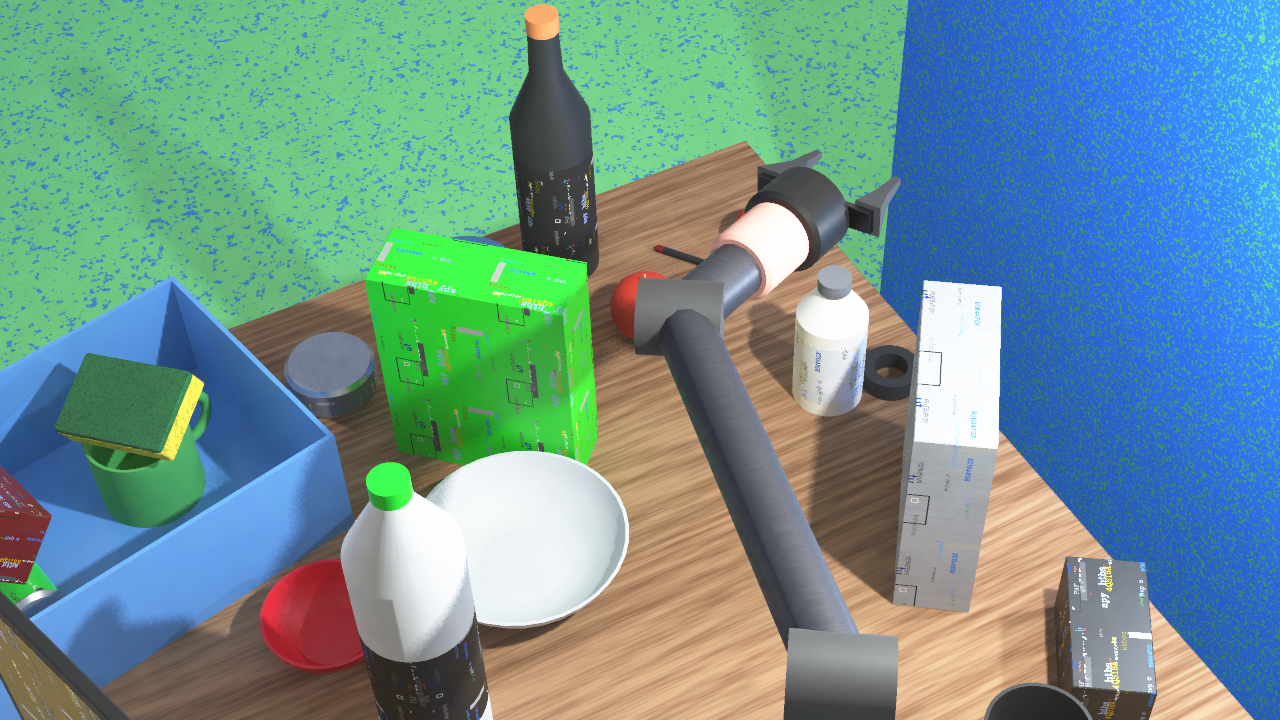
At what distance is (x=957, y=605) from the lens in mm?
1509

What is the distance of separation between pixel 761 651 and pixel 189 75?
1994 millimetres

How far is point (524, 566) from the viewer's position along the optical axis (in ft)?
5.102

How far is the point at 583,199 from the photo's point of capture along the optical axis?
5.667 feet

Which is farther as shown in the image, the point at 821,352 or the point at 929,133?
the point at 929,133

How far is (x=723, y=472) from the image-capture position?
108.7cm

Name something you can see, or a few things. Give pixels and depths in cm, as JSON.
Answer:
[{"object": "bottle", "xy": [830, 345], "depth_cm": 159.9}, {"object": "box", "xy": [1105, 638], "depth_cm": 140.9}]

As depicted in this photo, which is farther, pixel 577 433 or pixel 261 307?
pixel 261 307

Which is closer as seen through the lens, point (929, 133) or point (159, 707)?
point (159, 707)

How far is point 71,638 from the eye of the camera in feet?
4.689

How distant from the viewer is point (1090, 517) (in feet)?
6.496

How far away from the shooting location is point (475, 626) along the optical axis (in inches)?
53.05

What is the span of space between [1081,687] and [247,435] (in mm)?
778

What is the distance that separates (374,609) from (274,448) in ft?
1.392

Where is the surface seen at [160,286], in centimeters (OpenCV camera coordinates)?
(-43.5, -6.7, 163.8)

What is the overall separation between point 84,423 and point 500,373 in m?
0.359

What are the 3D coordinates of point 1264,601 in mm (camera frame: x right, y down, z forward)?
(600, 232, 1734)

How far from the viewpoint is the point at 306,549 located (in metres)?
1.571
